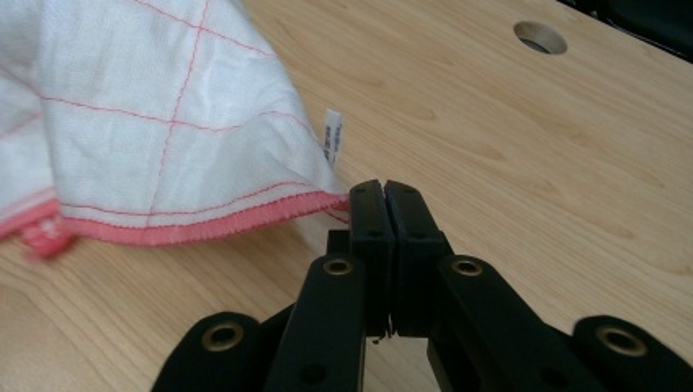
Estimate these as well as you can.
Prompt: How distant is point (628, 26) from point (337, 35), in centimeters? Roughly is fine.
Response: 85cm.

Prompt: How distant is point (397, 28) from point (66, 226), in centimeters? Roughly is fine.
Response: 26cm.

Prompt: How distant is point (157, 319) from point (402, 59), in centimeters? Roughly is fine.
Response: 23cm.

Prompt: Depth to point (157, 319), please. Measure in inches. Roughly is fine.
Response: 6in.

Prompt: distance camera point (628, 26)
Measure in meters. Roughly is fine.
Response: 0.78m.

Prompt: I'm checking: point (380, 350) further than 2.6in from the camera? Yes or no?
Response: Yes.

